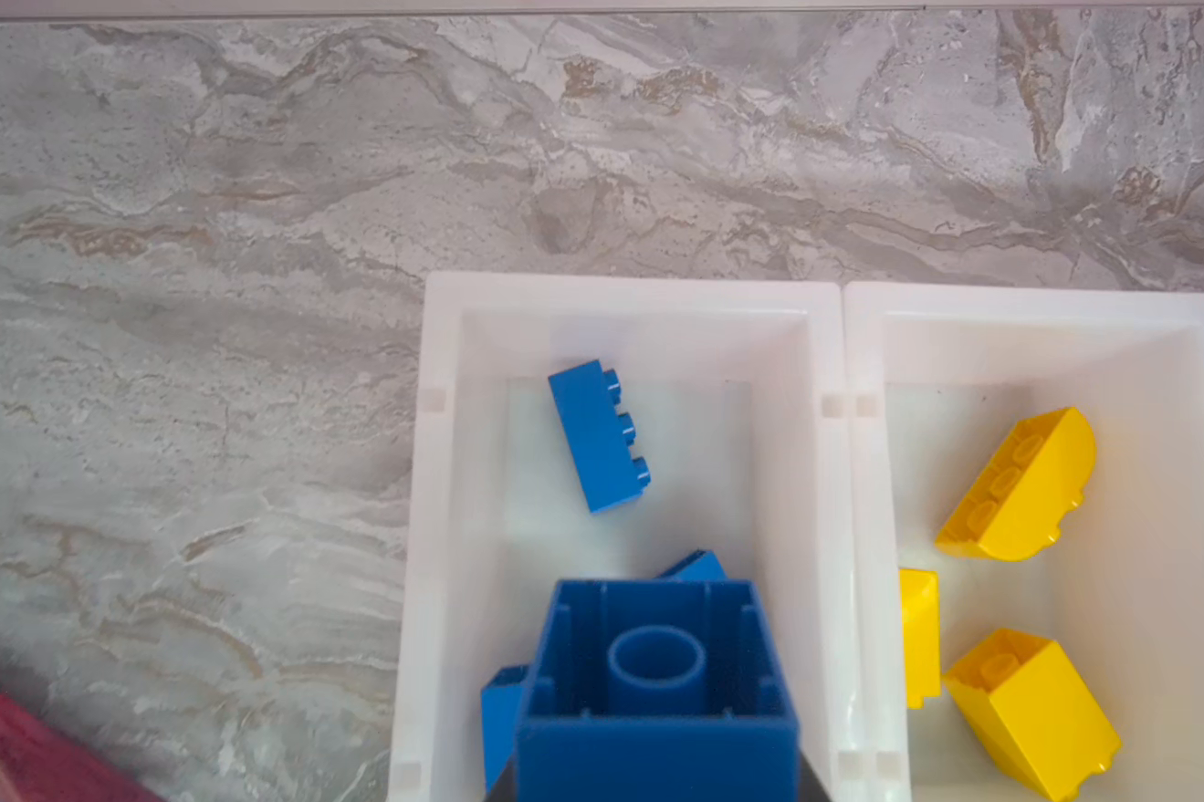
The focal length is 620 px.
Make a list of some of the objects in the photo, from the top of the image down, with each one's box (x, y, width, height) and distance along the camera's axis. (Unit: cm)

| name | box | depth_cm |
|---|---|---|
| yellow toy brick | [936, 408, 160, 153] | 21.9 |
| yellow toy brick | [899, 568, 43, 141] | 21.1 |

